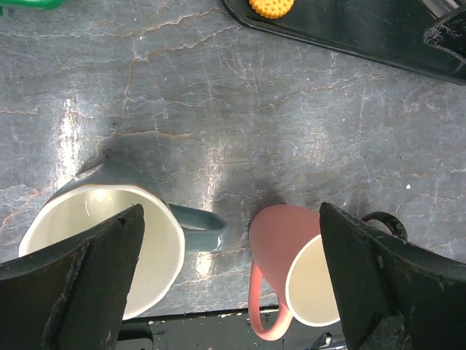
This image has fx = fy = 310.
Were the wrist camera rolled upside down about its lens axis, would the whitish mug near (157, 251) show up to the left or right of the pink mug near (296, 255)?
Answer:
right
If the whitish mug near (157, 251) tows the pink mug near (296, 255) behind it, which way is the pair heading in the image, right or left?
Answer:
left
